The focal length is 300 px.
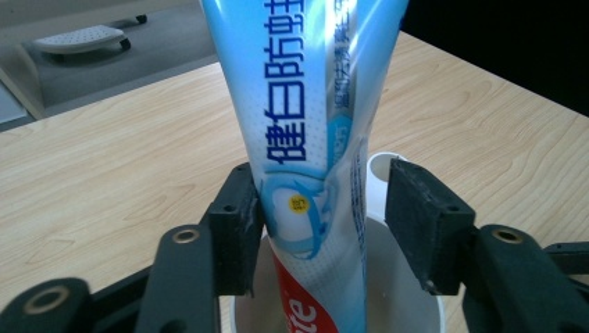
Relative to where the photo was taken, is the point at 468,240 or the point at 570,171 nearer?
the point at 468,240

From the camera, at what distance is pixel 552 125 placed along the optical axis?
313 mm

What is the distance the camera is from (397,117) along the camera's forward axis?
32.7 cm

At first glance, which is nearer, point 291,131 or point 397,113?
point 291,131

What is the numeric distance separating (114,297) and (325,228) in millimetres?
50

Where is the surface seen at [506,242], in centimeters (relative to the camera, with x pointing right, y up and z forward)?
(4.5, -1.6, 6.3)

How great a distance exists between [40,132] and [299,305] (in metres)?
0.371

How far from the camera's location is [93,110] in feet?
1.145

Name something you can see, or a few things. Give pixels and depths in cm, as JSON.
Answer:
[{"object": "white cup", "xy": [417, 305], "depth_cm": 12.1}]

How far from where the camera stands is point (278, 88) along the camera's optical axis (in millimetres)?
67

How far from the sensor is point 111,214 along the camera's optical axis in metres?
0.251

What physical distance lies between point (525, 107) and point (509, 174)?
11.7cm

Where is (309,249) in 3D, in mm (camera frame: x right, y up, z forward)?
(4, -22, 81)

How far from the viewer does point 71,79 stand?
158.4 centimetres

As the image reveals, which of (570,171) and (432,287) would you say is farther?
(570,171)

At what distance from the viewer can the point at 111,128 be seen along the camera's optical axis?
32.7 cm

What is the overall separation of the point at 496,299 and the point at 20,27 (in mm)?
1577

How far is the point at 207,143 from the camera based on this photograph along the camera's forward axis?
12.09 inches
